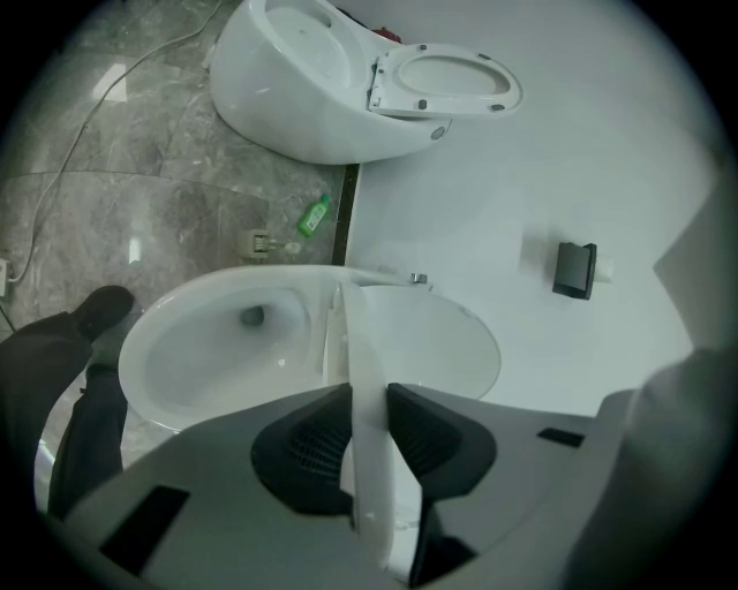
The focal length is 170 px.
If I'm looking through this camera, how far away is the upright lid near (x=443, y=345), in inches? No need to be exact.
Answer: about 16 in
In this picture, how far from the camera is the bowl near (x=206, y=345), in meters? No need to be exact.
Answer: about 0.37 m
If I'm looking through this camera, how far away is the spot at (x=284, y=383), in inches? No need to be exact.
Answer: about 17 in
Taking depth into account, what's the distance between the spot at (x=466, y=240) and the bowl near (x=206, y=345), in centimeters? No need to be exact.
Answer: about 92 cm
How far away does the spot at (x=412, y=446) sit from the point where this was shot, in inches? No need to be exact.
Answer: about 3 in
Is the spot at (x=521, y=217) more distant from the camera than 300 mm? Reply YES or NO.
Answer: YES
